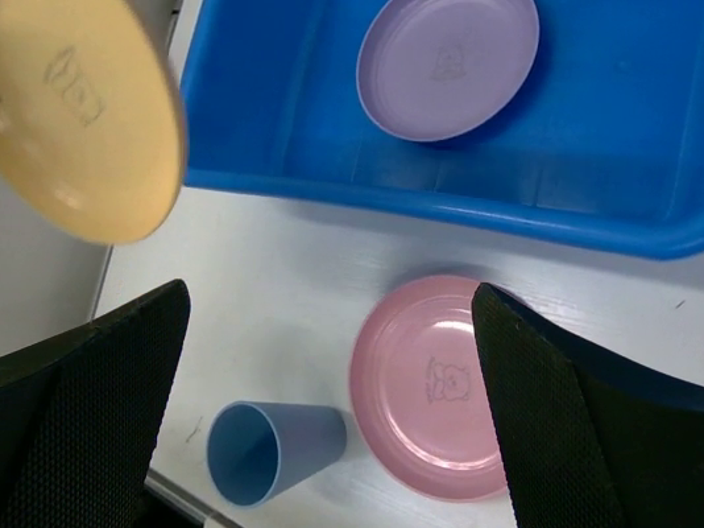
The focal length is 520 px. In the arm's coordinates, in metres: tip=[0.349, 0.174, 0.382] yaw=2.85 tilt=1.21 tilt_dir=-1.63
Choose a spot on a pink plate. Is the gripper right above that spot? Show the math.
Pink plate: at (418, 394)
Spot straight below the gripper: (566, 346)
Gap right in the picture ≈ -0.139 m
Gap up in the picture ≈ -0.041 m
Picture right, in the arm's axes = (cos(yaw), sin(yaw)) = (cos(2.85), sin(2.85)) = (-0.958, 0.287)
Picture up, in the arm's axes = (-sin(yaw), cos(yaw)) = (-0.287, -0.958)
Move = gap right × picture right + gap up × picture up = -0.139 × (-0.958, 0.287) + (-0.041) × (-0.287, -0.958) = (0.145, -0.001) m
Goal = tip + move = (0.349, 0.174) + (0.145, -0.001) = (0.494, 0.173) m
Distance to move = √(0.145² + (-0.001)²) = 0.145 m
Lined up (within 0.02 m)? 0.145 ≥ 0.02, so no
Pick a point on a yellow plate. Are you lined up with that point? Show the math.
Yellow plate: at (28, 19)
Spot straight below the gripper: (566, 346)
Gap right in the picture ≈ -0.220 m
Gap up in the picture ≈ 0.183 m
Picture right, in the arm's axes = (cos(yaw), sin(yaw)) = (cos(2.85), sin(2.85)) = (-0.958, 0.287)
Picture up, in the arm's axes = (-sin(yaw), cos(yaw)) = (-0.287, -0.958)
Move = gap right × picture right + gap up × picture up = -0.220 × (-0.958, 0.287) + 0.183 × (-0.287, -0.958) = (0.158, -0.238) m
Goal = tip + move = (0.349, 0.174) + (0.158, -0.238) = (0.507, -0.064) m
Distance to move = √(0.158² + (-0.238)²) = 0.286 m
Lined up (within 0.02 m)? 0.286 ≥ 0.02, so no
